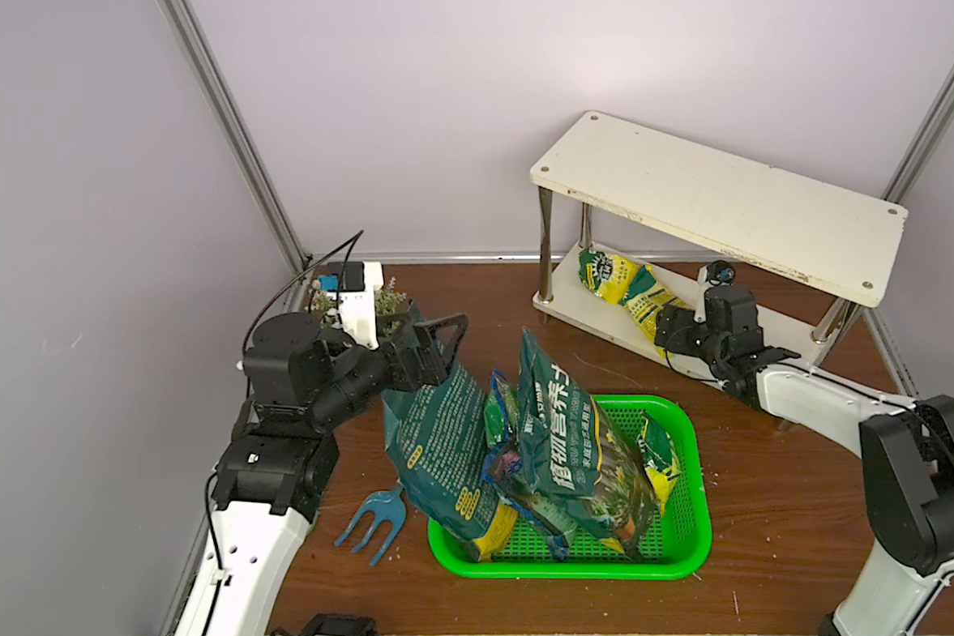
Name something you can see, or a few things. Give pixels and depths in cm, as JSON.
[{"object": "green yellow large fertilizer bag", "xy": [571, 447], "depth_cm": 72.6}, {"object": "colourful flower fertilizer bag", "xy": [502, 420], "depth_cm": 78.2}, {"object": "small green yellow fertilizer packet", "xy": [659, 450], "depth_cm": 84.4}, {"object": "dark green soil bag", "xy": [438, 441], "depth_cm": 72.6}, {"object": "left yellow green fertilizer packet", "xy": [618, 279], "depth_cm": 106.7}, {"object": "teal garden fork yellow handle", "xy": [376, 504], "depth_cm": 88.7}]
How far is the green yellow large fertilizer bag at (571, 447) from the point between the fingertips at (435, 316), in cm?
23.2
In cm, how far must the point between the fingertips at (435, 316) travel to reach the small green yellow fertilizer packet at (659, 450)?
38.2
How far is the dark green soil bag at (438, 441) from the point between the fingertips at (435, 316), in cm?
15.9
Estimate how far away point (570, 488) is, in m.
0.675
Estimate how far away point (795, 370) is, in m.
0.653
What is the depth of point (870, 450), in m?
0.507
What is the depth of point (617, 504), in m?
0.740
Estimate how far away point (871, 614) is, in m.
0.599
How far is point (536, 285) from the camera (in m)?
1.050
